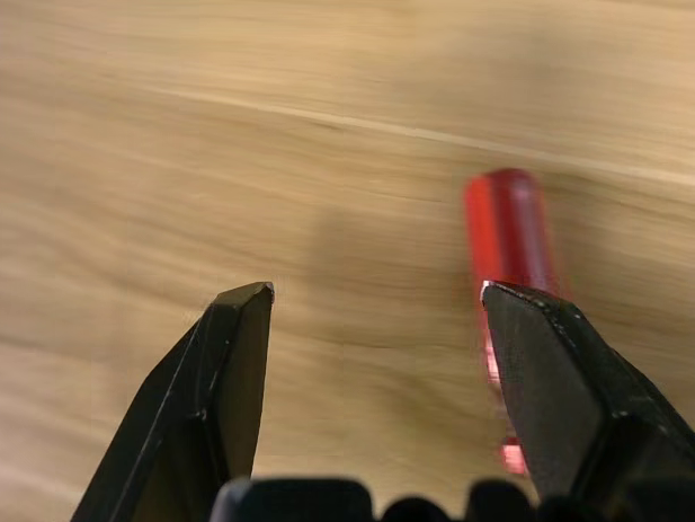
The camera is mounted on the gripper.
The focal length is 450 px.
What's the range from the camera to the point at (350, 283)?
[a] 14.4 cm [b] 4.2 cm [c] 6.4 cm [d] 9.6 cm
a
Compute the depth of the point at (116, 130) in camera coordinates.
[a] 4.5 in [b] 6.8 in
b
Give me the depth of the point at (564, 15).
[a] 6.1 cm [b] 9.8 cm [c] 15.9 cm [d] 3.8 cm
c
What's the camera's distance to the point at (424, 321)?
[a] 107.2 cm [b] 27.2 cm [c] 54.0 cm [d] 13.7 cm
d
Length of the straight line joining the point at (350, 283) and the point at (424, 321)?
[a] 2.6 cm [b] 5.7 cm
a
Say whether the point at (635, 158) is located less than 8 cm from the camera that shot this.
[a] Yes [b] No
b
